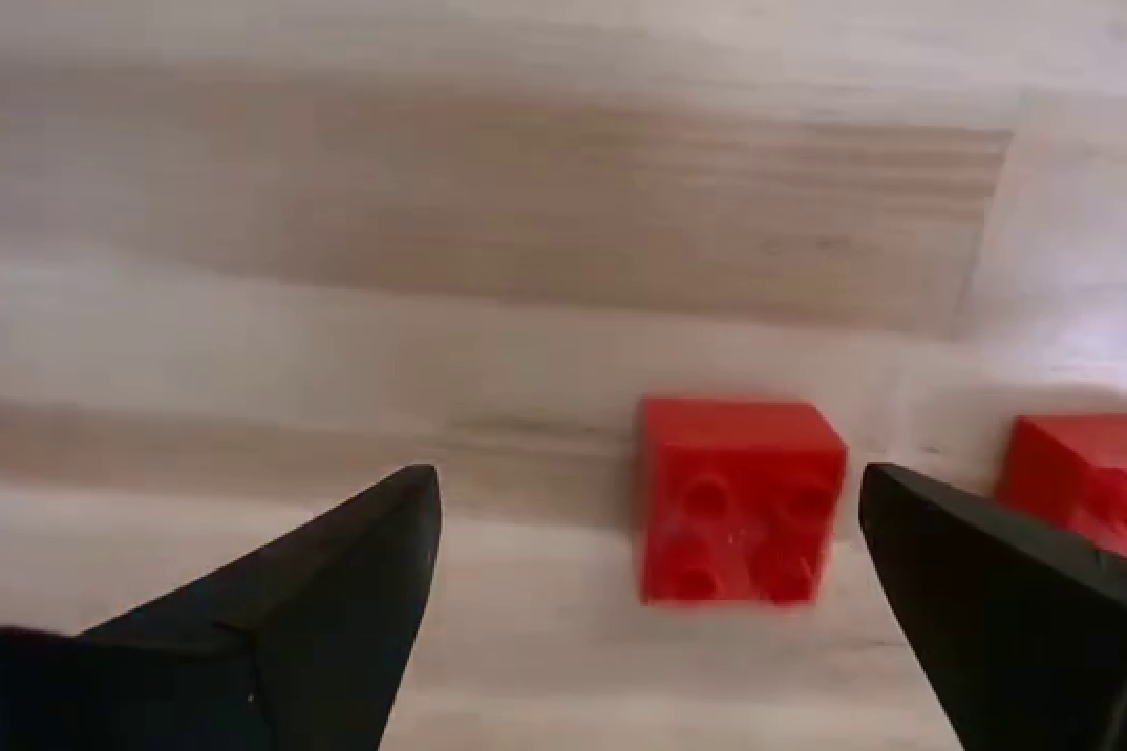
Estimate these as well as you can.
The real width of the red block at (741, 458) is roughly 32 millimeters.
From where the picture was taken, the red block at (741, 458) is about 112 millimeters away.
